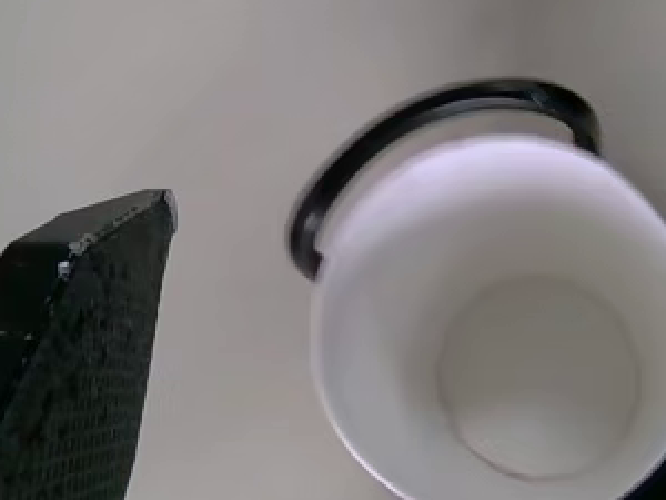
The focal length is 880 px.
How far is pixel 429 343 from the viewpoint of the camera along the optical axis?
0.25 meters

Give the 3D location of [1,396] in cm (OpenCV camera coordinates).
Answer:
(-2.3, 1.0, 6.3)

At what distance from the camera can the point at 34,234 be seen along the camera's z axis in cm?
7.8

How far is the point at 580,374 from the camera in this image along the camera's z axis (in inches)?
9.79

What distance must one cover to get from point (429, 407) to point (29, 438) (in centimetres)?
19.3

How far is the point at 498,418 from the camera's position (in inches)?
9.86

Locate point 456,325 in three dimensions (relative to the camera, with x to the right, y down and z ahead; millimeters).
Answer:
(36, 21, 259)

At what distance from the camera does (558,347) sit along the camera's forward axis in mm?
252

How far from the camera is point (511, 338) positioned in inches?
10.06

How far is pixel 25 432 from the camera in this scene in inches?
2.59

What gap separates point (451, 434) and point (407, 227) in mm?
77

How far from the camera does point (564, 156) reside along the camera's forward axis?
180 mm

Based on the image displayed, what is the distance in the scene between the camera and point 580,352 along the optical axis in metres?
0.25

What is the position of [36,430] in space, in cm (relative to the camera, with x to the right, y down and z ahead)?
(-2.2, 1.3, 6.7)
